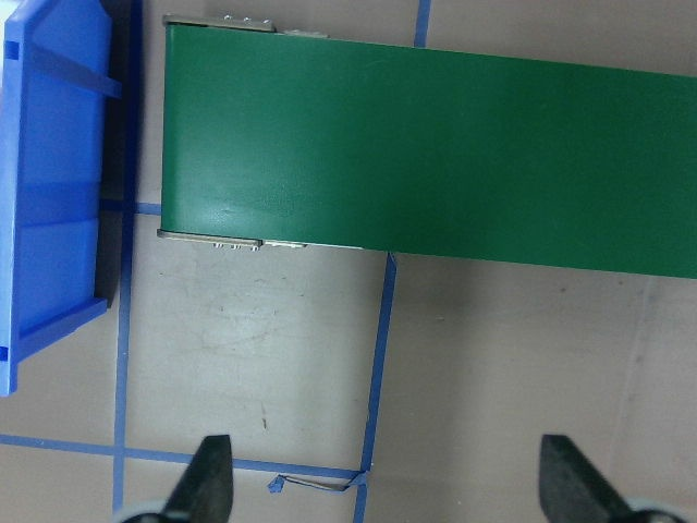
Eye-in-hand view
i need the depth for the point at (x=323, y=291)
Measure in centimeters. The range from the camera to the point at (x=323, y=291) is 46.6cm.
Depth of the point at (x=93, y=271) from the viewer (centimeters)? The depth of the point at (x=93, y=271) is 45.1cm.
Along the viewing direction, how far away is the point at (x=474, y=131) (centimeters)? The camera sees the point at (x=474, y=131) at a depth of 37.7cm.
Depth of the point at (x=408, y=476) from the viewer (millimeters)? The z-distance from the camera to the point at (x=408, y=476) is 498mm.
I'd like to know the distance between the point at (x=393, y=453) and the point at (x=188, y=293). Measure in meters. The point at (x=393, y=453) and the point at (x=188, y=293) sit about 0.249m from each other.
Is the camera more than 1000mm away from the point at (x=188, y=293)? no
